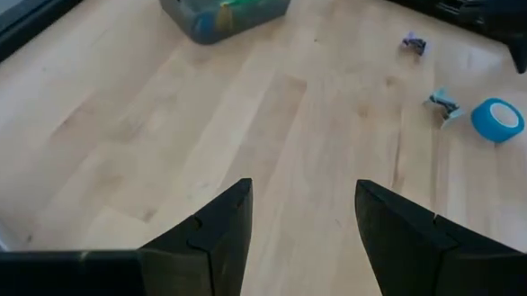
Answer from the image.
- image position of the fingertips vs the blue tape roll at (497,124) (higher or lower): lower
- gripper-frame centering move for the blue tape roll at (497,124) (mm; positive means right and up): (+298, -65)
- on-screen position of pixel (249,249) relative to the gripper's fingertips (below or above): below
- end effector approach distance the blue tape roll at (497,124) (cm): 28.6
